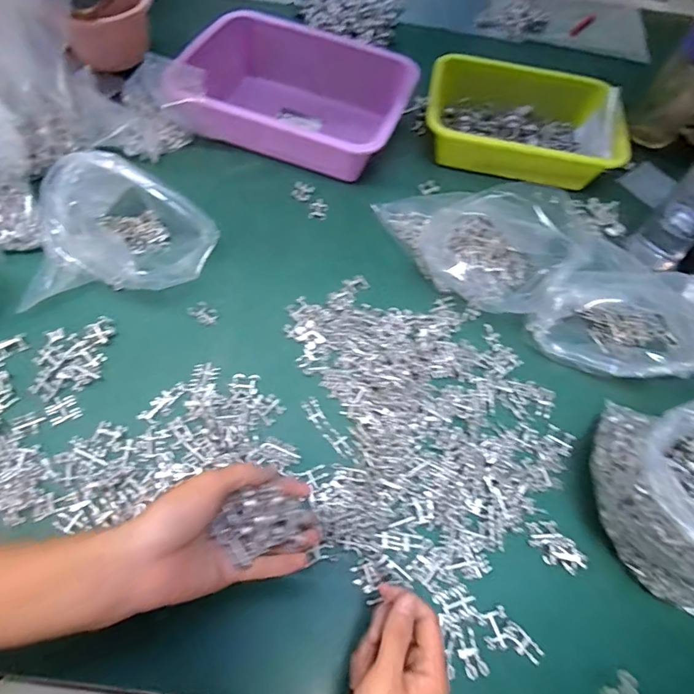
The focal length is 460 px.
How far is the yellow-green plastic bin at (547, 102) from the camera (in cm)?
65.2
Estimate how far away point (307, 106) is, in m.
0.60
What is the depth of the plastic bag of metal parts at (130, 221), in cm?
49.5
